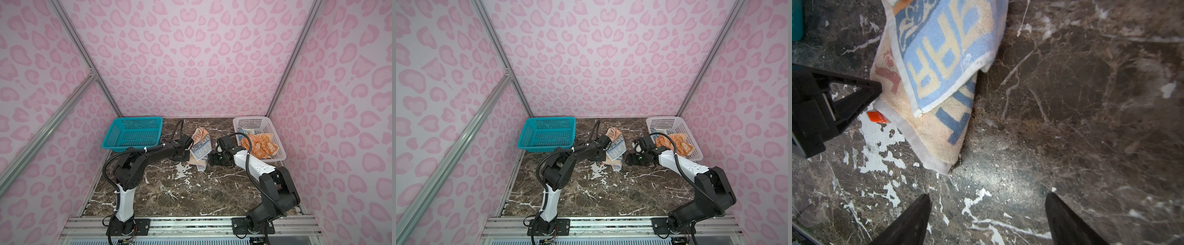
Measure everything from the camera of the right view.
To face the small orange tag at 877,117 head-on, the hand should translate 15.3cm to the left and 0.7cm up.
